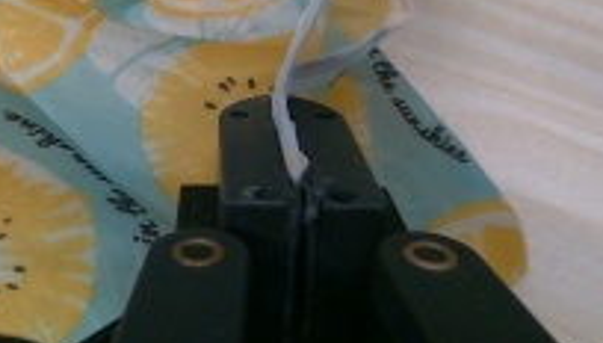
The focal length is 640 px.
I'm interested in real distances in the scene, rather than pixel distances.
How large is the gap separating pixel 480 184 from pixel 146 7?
0.264ft

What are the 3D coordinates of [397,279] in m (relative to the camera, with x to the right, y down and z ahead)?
(0.009, 0.011, 0.068)

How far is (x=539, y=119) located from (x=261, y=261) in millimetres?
100

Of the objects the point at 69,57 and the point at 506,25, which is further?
the point at 506,25

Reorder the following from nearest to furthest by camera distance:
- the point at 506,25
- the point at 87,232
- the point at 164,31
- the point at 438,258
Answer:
the point at 438,258 → the point at 87,232 → the point at 164,31 → the point at 506,25

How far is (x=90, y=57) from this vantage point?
0.127m

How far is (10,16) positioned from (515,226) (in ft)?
0.382

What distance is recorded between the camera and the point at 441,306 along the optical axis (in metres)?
0.065

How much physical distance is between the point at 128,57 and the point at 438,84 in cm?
7.3

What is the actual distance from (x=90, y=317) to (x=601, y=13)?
0.137 metres

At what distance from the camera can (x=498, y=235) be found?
0.452 ft

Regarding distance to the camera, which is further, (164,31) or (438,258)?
(164,31)

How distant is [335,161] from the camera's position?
87mm

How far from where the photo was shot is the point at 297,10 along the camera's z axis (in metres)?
0.133

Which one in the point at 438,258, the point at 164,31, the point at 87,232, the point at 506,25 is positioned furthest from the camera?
the point at 506,25

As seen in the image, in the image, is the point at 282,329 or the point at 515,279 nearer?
the point at 282,329

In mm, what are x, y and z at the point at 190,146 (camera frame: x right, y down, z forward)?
(-21, -5, 122)

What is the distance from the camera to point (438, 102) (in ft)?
0.505

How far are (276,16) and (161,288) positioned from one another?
0.269 ft

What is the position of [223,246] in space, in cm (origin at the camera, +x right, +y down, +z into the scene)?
(-0.9, 0.8, 7.2)

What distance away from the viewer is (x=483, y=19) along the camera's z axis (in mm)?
160

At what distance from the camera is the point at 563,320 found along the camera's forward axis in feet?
0.479

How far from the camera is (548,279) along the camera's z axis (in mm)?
148
